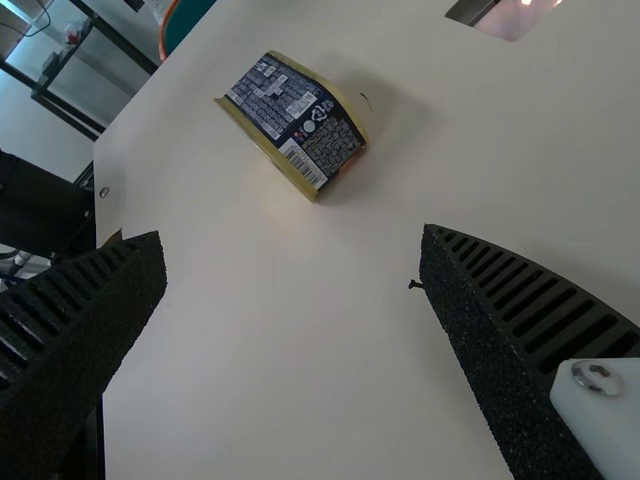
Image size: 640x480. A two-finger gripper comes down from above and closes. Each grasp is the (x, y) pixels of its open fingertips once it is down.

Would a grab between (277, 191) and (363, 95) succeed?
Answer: Yes

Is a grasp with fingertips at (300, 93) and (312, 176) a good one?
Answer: No

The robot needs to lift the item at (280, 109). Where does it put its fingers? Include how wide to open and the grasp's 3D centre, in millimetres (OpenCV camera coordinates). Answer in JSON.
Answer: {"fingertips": [[257, 165], [337, 78]], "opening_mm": 74, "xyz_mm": [-15, -74, 248]}

